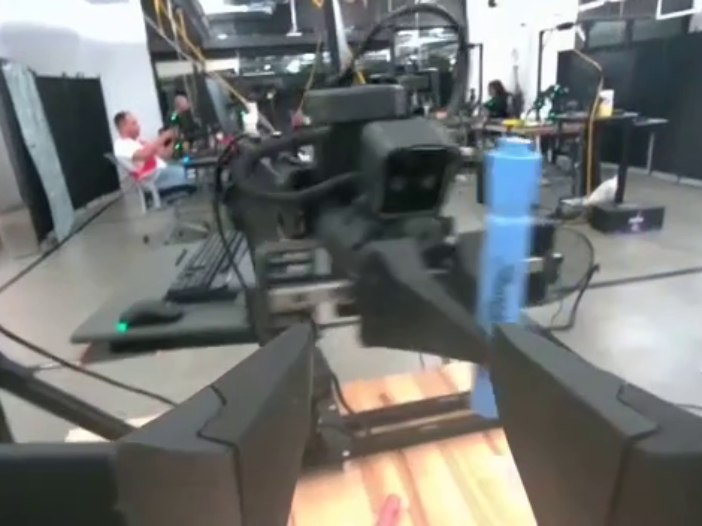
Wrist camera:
vertical gripper-frame offset to the blue marker near <514, 160>?
Answer: up: 1.1 inches
What's the along-axis gap between the gripper tips and the blue marker near <514, 160>?
Answer: about 3.3 inches
How should I move, left or right, to get my gripper in line with the blue marker near <514, 160>?
Answer: right
